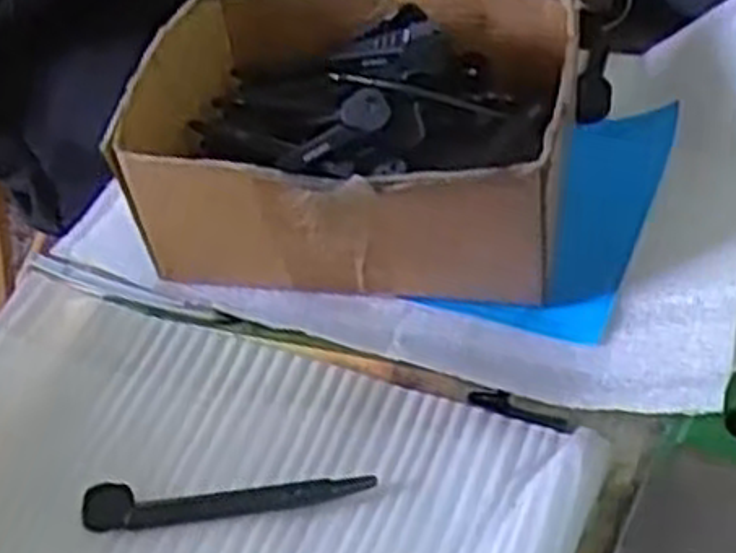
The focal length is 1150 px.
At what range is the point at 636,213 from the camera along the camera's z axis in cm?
44.4

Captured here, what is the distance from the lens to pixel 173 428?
418 millimetres

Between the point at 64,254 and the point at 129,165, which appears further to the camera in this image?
the point at 64,254

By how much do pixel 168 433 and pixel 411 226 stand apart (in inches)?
4.48

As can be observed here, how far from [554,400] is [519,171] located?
0.083m

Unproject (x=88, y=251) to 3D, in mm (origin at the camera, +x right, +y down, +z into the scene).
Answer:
(-112, -10, 473)

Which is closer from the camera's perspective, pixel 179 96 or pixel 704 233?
pixel 704 233

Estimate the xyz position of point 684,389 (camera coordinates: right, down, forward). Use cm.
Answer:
(10.5, 3.7, 37.8)

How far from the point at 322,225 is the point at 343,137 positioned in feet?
0.120

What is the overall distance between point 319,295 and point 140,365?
0.071 metres

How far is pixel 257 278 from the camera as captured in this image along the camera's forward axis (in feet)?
1.455

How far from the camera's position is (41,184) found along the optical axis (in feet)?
2.348

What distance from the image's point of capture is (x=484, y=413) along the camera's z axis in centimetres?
40.8

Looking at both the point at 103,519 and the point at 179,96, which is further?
the point at 179,96

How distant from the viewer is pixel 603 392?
39.3 cm

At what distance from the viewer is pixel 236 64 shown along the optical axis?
0.498 meters

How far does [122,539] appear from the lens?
39.1 cm

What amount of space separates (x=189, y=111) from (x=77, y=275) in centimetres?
7.9

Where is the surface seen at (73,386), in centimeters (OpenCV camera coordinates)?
(-10.7, 4.0, 43.0)

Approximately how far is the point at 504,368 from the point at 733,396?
0.267ft

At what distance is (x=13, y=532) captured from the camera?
395mm
